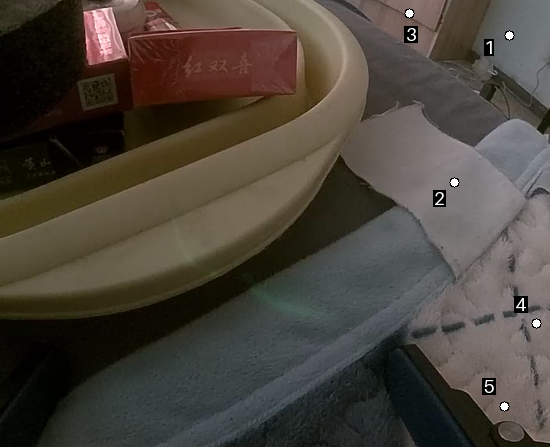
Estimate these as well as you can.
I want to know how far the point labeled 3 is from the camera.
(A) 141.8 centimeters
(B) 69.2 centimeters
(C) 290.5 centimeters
A
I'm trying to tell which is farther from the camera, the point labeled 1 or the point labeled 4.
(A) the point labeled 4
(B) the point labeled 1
B
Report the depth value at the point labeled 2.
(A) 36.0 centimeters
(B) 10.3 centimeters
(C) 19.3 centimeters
C
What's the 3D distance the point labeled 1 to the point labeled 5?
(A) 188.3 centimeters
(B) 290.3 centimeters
A
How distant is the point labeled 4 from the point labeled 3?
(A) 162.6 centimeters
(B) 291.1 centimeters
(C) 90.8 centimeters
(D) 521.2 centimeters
A
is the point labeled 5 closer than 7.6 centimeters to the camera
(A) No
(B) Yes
A
